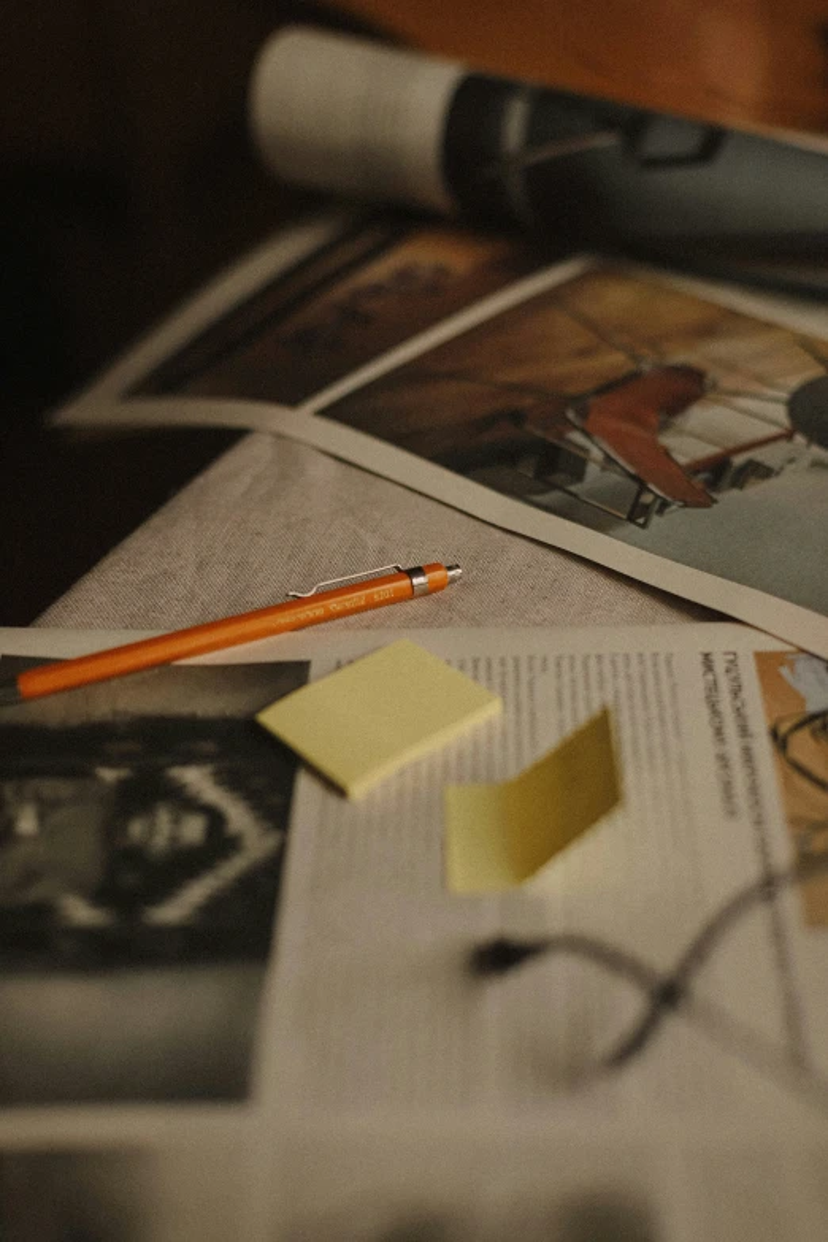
Tip to tip, the metal pencil clip measures about 31 millimeters.
The distance separating the metal pencil clip @ (343,579) and the yellow sticky note @ (379,716) is roughly 56 millimeters.
From where the picture was taken, the yellow sticky note @ (379,716) is about 378 millimeters away.
Lengthwise, the yellow sticky note @ (379,716) comes in at around 51 millimeters.
